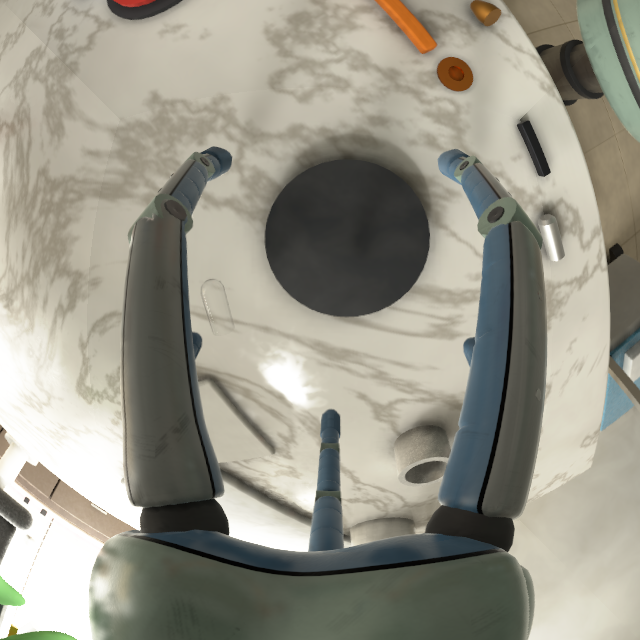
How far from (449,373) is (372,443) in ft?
0.565

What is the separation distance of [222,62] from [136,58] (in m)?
0.103

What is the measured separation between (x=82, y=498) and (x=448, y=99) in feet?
11.436

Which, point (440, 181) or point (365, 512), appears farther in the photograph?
point (365, 512)

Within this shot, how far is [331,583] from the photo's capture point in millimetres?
23

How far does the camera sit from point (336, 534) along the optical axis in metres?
0.103

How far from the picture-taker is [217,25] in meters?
0.166

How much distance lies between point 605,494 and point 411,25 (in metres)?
2.839

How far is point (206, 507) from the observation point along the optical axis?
36 millimetres

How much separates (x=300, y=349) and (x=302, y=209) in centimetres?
16.8

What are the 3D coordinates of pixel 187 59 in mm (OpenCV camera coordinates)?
(-126, -247, 183)

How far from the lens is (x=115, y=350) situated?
36.7 cm

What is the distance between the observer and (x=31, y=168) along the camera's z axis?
0.222 m

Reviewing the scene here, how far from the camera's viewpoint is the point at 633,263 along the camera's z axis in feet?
2.866

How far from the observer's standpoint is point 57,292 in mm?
320

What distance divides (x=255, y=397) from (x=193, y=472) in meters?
0.373

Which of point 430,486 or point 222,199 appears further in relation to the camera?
point 430,486

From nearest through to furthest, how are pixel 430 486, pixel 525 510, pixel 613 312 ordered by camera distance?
1. pixel 430 486
2. pixel 613 312
3. pixel 525 510

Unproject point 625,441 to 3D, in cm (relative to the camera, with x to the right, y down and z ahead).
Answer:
(250.1, 99.5, 133.7)

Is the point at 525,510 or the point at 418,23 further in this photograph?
the point at 525,510

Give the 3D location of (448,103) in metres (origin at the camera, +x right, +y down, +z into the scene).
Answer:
(0.117, -0.197, 0.201)

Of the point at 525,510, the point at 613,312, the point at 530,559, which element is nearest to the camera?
the point at 613,312

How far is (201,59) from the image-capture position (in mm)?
185
